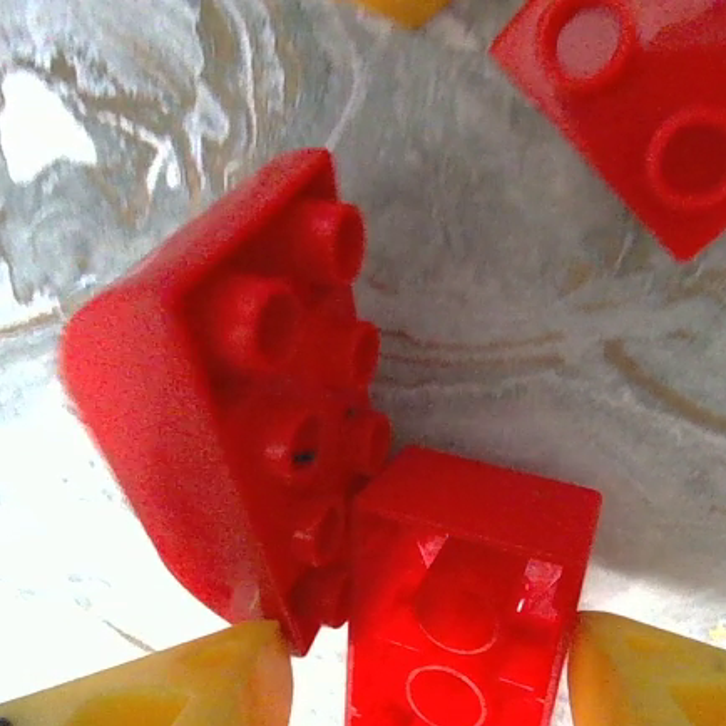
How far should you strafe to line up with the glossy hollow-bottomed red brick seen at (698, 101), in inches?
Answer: 1.0 right
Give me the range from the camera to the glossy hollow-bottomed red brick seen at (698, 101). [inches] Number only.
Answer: 2.5
